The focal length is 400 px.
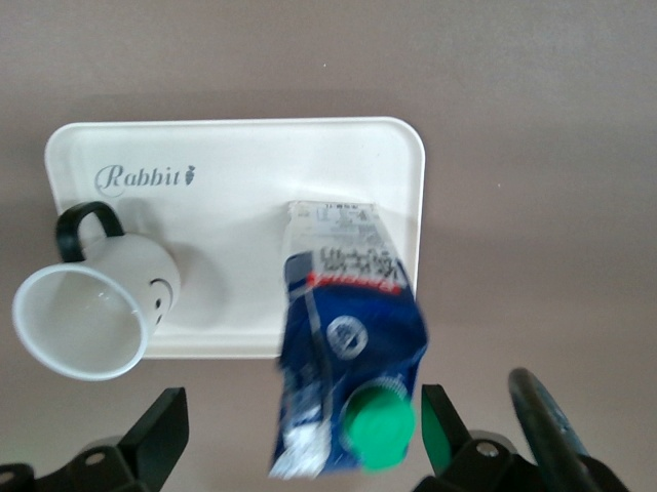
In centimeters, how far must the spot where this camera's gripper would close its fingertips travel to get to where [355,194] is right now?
20.2

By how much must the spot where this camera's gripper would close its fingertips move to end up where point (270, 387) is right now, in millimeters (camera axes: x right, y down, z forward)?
(-52, 86, 247)

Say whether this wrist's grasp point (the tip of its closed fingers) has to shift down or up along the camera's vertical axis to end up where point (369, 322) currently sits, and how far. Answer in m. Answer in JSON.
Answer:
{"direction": "up", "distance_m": 0.028}

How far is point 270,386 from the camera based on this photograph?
1.347 ft

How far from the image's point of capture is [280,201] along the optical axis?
336mm

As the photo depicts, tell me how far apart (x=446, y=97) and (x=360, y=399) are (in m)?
0.251

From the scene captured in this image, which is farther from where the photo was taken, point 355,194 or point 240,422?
point 240,422

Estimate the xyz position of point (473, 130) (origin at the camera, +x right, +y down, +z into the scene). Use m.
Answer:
(0.115, -0.095, 0.320)

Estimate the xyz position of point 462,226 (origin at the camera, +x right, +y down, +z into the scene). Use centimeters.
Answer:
(11.5, -1.9, 34.8)

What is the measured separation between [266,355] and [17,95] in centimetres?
30.1

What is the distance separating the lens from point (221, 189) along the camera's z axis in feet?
1.092

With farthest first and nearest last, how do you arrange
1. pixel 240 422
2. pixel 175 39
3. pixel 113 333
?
pixel 240 422, pixel 113 333, pixel 175 39

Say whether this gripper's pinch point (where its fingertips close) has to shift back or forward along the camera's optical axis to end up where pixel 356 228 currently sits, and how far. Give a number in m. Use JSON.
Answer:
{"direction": "forward", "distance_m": 0.087}

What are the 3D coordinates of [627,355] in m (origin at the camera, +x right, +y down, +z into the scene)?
(0.300, 0.109, 0.397)

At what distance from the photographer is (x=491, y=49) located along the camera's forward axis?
11.77 inches

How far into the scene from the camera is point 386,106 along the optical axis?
0.313 m

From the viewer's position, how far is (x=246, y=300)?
1.213 feet

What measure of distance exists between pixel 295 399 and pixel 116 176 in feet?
0.877

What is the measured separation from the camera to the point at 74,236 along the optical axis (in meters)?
0.270

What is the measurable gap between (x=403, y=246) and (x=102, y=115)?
271 mm

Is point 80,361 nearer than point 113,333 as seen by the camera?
Yes

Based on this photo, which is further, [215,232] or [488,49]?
[215,232]

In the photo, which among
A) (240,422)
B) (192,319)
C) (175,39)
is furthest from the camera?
(240,422)

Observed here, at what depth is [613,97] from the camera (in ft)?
1.020

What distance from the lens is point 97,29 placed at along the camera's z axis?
294 mm

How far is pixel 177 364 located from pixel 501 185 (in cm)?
35.1
